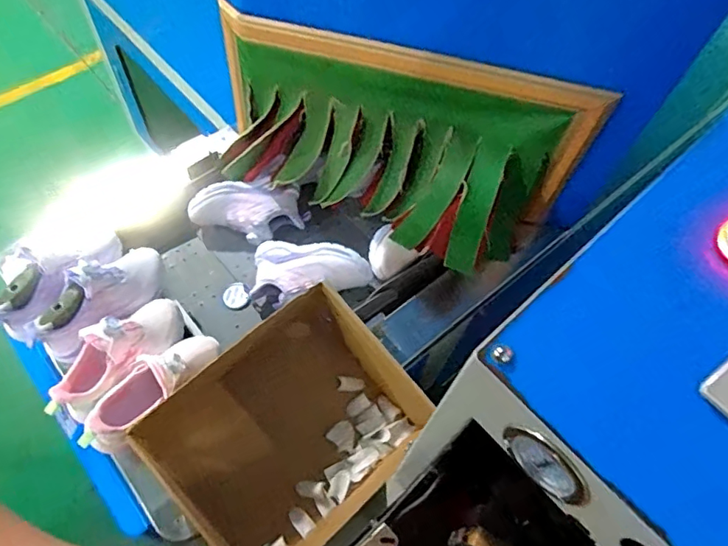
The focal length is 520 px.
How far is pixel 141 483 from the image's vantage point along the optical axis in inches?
26.16

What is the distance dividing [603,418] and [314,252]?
2.095 ft

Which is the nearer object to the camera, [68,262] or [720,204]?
[720,204]

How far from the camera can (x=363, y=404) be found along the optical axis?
30.47 inches

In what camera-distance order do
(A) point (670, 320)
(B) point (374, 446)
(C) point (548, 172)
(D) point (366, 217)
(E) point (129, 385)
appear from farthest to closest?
(D) point (366, 217)
(C) point (548, 172)
(B) point (374, 446)
(E) point (129, 385)
(A) point (670, 320)

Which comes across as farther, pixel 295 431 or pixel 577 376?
pixel 295 431

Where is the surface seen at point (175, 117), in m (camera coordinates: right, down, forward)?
(-0.696, -0.572, 1.904)

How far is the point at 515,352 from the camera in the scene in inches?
11.89

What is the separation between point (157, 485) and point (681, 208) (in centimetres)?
65.6

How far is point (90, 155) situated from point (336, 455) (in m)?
2.14

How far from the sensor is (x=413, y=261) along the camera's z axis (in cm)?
87.9

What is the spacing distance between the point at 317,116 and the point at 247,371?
17.32 inches

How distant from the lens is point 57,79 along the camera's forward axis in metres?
2.12

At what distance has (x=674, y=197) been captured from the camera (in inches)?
11.84

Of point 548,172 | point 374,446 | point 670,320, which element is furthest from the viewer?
point 548,172

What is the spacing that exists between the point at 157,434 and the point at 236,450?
0.11 meters

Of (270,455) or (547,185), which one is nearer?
(270,455)

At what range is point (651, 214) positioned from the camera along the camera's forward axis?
11.89 inches

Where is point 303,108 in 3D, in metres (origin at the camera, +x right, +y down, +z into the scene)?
(-0.103, -0.276, 0.889)

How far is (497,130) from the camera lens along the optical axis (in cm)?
82.7

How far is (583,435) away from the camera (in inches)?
11.29

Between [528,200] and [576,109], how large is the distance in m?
0.15

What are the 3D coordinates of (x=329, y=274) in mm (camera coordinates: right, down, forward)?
(-59, 3, 863)
